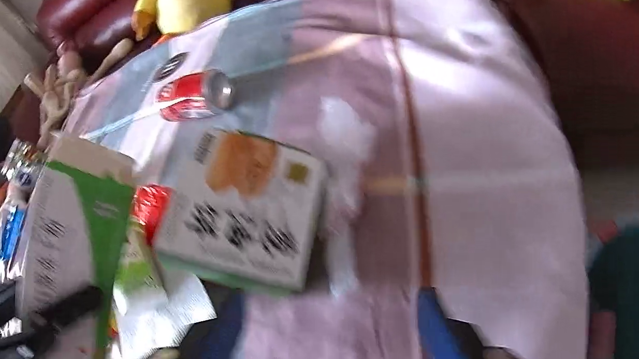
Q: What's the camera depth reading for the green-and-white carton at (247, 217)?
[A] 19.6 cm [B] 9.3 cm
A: A
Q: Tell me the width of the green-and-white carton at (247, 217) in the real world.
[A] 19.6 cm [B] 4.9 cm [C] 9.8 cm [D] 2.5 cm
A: C
